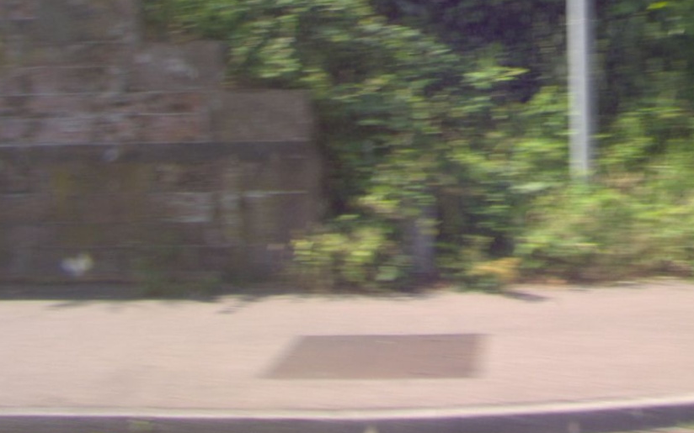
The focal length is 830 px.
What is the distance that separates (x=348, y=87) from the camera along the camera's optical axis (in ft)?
24.1

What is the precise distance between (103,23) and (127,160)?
46.7 inches

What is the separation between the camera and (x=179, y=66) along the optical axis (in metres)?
7.58

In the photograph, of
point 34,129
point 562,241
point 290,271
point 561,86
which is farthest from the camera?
point 561,86

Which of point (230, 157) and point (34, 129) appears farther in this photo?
point (34, 129)

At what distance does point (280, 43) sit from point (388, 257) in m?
2.08

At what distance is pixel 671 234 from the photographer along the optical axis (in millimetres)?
6873

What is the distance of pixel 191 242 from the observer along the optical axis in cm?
762

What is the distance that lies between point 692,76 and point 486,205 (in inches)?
145

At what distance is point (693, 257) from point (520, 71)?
10.3 ft

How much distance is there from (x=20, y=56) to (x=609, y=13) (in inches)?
273

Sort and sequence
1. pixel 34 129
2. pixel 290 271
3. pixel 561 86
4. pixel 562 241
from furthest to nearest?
pixel 561 86 > pixel 34 129 > pixel 290 271 > pixel 562 241

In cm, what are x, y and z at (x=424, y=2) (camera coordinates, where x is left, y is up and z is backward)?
(-95, 248, -985)

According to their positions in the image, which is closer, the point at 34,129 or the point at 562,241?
the point at 562,241

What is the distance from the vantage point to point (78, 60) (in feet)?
25.5

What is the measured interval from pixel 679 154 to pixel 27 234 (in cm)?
617

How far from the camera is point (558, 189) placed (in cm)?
775

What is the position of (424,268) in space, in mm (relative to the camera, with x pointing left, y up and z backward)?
(-697, -438, -7304)

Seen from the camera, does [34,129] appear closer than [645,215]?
No

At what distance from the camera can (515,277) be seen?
6823 millimetres

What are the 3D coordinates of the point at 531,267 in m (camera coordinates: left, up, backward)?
(-1.57, -0.43, -6.95)

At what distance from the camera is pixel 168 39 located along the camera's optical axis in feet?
24.9

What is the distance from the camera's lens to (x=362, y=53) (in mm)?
9064
